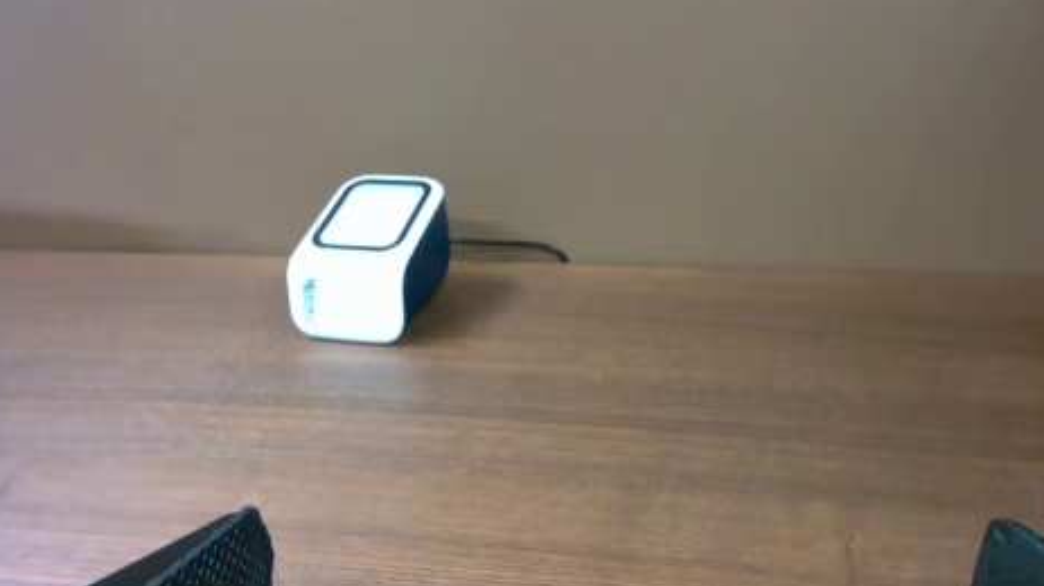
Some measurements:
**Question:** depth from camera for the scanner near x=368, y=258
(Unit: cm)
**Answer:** Approximately 50.5 centimetres.

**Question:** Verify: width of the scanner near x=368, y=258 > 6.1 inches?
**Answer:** No.

